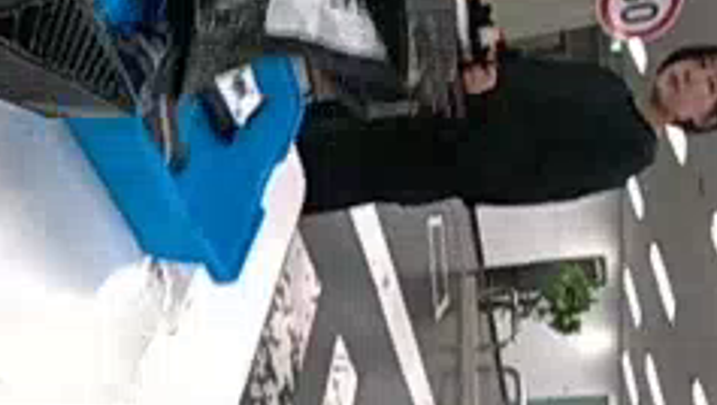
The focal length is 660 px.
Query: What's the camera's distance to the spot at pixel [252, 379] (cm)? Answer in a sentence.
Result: Looking through the camera, the spot at pixel [252, 379] is about 240.9 cm away.
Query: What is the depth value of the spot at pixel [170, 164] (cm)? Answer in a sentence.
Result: The range from the camera to the spot at pixel [170, 164] is 55.4 cm.
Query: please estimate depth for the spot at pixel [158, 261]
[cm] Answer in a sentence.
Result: Relative to the camera, the spot at pixel [158, 261] sits at a depth of 56.8 cm.
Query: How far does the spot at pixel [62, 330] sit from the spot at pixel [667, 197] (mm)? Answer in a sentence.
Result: The real-world distance between the spot at pixel [667, 197] and the spot at pixel [62, 330] is approximately 7892 mm.
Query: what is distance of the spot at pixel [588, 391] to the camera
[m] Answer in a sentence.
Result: The spot at pixel [588, 391] sits 9.535 m from the camera.
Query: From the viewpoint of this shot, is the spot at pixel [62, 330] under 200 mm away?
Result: No
